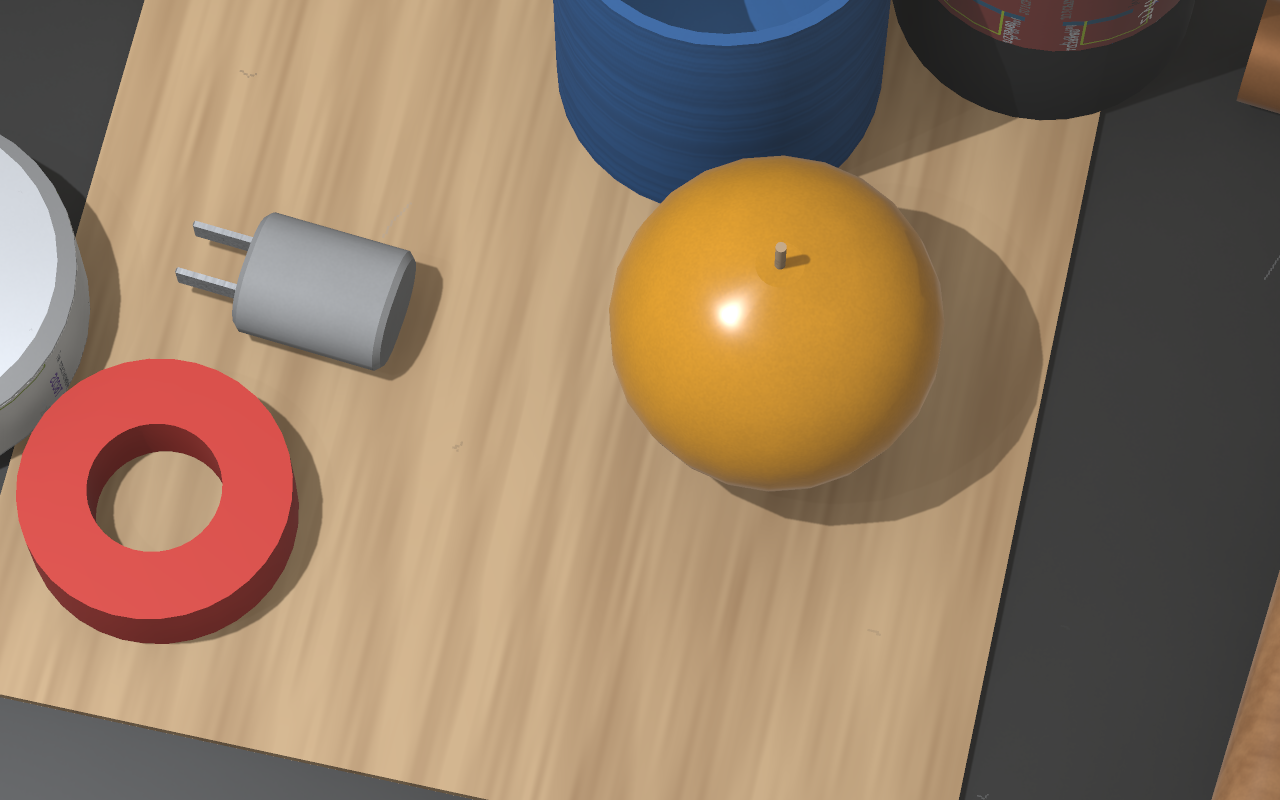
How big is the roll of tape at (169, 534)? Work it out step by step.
True size ≈ 6.8 cm
Edge pixels: (113, 366), (203, 635)
Apparent size = √((203 − 113)² + (635 − 366)²) = 284 px
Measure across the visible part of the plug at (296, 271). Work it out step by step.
True size ≈ 3.0 cm
Edge pixels: (276, 342), (310, 223)
Apparent size = √((310 − 276)² + (342 − 223)²) = 124 px
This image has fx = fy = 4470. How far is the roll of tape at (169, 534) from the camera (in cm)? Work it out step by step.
Depth = focal length × true size / apparent size = 4470 × 6.8 / 284 = 107.0 cm
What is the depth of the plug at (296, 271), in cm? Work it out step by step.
Depth = focal length × true size / apparent size = 4470 × 3.0 / 124 = 108.1 cm
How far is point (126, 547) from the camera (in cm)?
104.5
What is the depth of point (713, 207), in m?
1.023
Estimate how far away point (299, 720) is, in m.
1.049
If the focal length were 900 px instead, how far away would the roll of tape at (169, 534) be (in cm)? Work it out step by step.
Depth = focal length × true size / apparent size = 900 × 6.8 / 284 = 21.5 cm
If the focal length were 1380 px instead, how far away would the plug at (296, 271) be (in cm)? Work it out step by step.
Depth = focal length × true size / apparent size = 1380 × 3.0 / 124 = 33.4 cm
